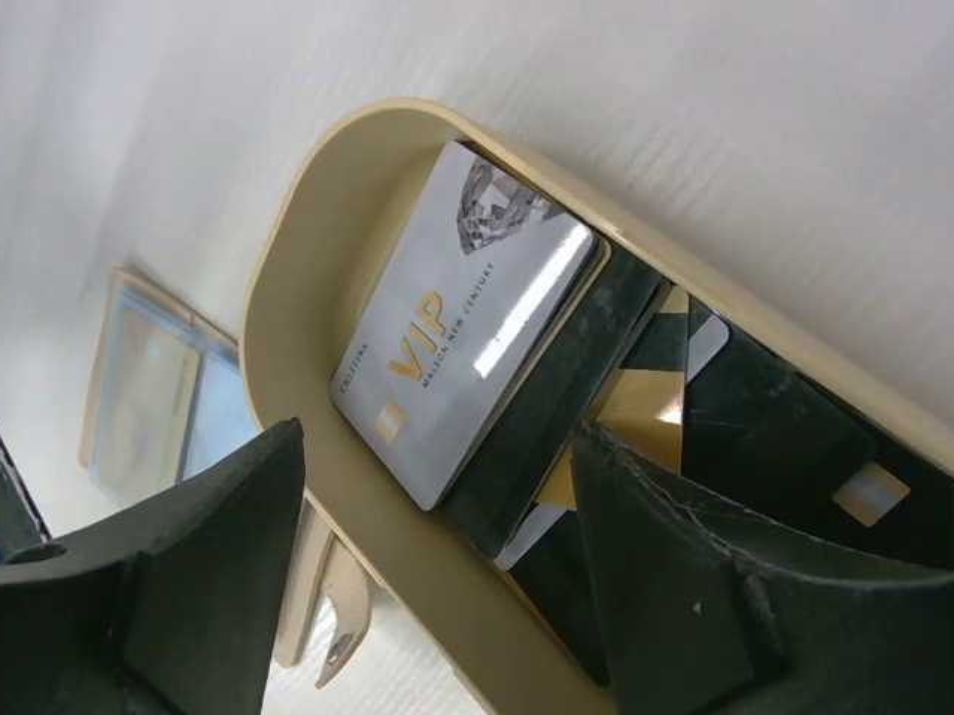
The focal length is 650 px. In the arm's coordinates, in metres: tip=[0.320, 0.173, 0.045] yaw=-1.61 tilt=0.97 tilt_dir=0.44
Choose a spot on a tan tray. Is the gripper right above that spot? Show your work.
Tan tray: at (364, 172)
Going straight down, the gripper lands at: (472, 422)
Gap right in the image ≈ -0.030 m
Gap up in the image ≈ 0.065 m
Image right, in the arm's axes = (cos(yaw), sin(yaw)) = (cos(-1.61), sin(-1.61)) = (-0.039, -0.999)
Image up, in the arm's axes = (-sin(yaw), cos(yaw)) = (0.999, -0.039)
Move = gap right × image right + gap up × image up = -0.030 × (-0.039, -0.999) + 0.065 × (0.999, -0.039) = (0.066, 0.027) m
New position = tip + move = (0.320, 0.173) + (0.066, 0.027) = (0.386, 0.200) m
Length of the move = √(0.066² + 0.027²) = 0.071 m
Lined up (within 0.02 m)? 0.071 ≥ 0.02, so no
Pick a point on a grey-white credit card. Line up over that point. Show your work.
Grey-white credit card: at (491, 252)
Going straight down, the gripper lands at: (472, 422)
Gap right in the image ≈ 0.004 m
Gap up in the image ≈ 0.042 m
Image right, in the arm's axes = (cos(yaw), sin(yaw)) = (cos(-1.61), sin(-1.61)) = (-0.039, -0.999)
Image up, in the arm's axes = (-sin(yaw), cos(yaw)) = (0.999, -0.039)
Move = gap right × image right + gap up × image up = 0.004 × (-0.039, -0.999) + 0.042 × (0.999, -0.039) = (0.042, -0.006) m
New position = tip + move = (0.320, 0.173) + (0.042, -0.006) = (0.362, 0.167) m
Length of the move = √(0.042² + (-0.006)²) = 0.042 m
Lined up to begin with (within 0.02 m)? 0.042 ≥ 0.02, so no
